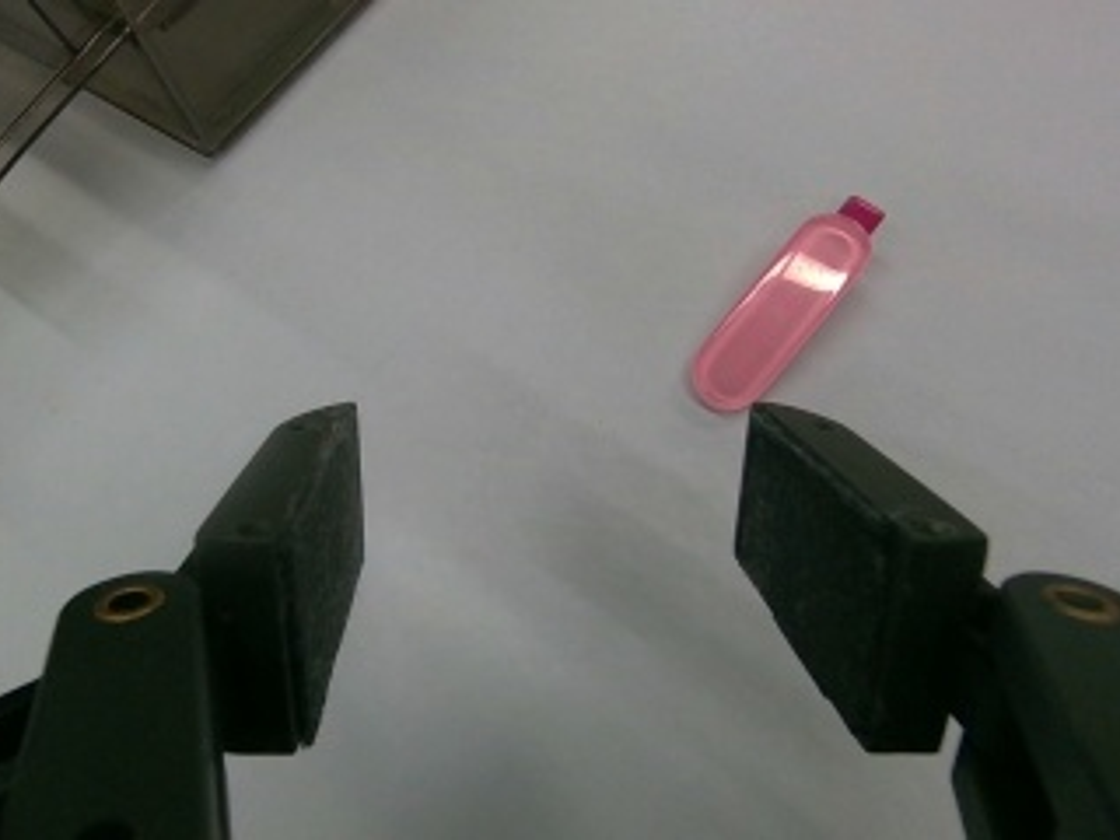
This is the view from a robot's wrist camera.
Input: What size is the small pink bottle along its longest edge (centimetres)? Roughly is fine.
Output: Probably 5 cm.
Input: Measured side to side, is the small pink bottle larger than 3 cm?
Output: nope
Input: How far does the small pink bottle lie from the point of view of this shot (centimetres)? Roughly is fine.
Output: The small pink bottle sits about 15 cm away.
